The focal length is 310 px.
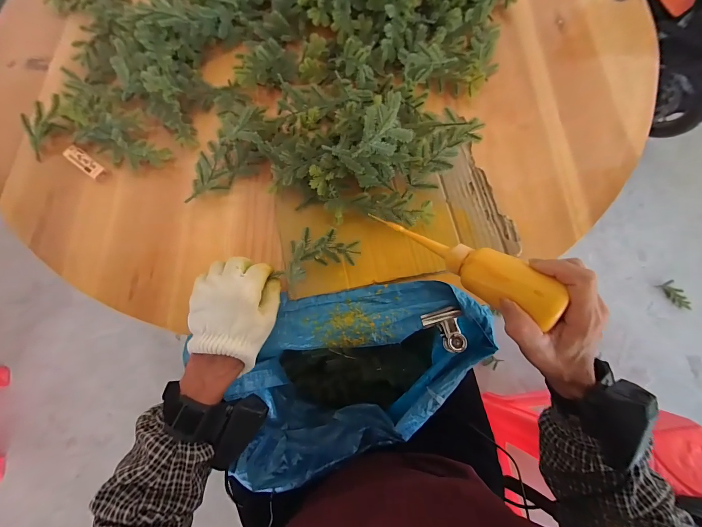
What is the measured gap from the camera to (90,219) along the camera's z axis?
44.2cm

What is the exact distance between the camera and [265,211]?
1.432 ft

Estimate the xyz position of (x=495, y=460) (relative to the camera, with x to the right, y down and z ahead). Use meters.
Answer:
(0.250, 0.341, 0.534)

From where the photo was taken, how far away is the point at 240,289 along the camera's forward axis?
12.26 inches

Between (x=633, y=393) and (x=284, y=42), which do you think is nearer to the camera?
(x=633, y=393)

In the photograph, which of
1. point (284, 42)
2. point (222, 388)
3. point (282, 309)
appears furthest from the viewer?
point (284, 42)

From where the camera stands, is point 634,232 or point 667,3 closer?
point 667,3

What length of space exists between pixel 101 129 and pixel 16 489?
1282 mm

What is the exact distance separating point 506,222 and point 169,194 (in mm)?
474

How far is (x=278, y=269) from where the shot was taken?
16.31 inches

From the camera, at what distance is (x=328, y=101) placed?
41.8 centimetres

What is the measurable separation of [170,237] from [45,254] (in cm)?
17.1

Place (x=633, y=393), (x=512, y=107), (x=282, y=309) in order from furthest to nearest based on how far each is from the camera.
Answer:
(x=512, y=107) → (x=282, y=309) → (x=633, y=393)

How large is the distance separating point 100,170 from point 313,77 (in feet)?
1.15

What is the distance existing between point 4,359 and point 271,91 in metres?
1.51

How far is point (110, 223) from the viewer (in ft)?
1.44

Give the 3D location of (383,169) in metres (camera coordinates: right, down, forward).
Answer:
(0.042, -0.120, 0.395)

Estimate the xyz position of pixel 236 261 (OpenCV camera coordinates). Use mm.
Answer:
(-127, -3, 342)

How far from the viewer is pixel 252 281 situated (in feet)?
1.07

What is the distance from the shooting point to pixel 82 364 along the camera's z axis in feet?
3.90

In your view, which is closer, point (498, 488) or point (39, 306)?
point (498, 488)

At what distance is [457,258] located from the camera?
11.86 inches

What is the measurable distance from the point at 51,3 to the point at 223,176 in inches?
21.18
